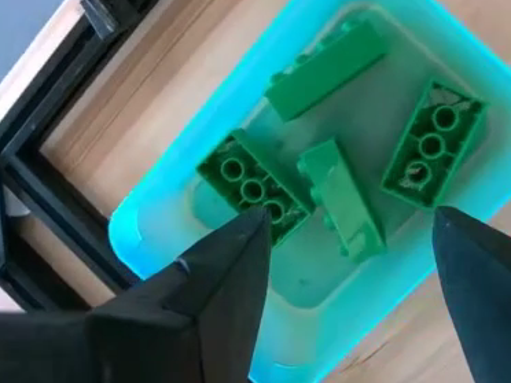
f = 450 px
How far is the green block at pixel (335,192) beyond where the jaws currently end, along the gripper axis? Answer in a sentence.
To be level with the green block at pixel (335,192), the gripper must still advance 4.7 inches.

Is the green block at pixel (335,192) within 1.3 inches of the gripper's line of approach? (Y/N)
N

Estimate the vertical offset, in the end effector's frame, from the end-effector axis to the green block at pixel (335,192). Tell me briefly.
Move 1.9 inches down.

